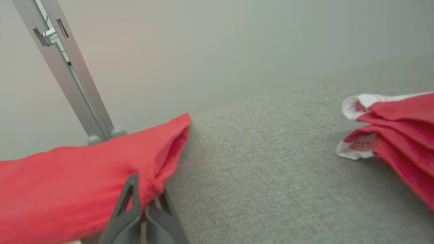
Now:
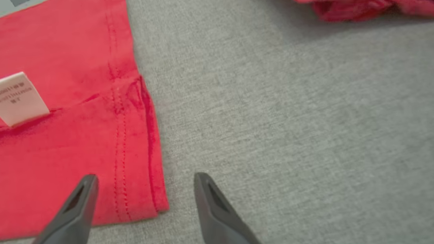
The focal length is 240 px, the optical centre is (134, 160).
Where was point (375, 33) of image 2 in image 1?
out of view
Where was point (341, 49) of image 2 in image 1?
out of view
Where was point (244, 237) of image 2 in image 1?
on the gripper
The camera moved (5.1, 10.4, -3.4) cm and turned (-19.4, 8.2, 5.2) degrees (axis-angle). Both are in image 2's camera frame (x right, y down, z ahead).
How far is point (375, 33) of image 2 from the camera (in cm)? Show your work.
Match in image 1: out of view, so can't triangulate
Estimated depth ≈ 12.9 cm
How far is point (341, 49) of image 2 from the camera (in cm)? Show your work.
Match in image 1: out of view, so can't triangulate
Estimated depth ≈ 13.0 cm
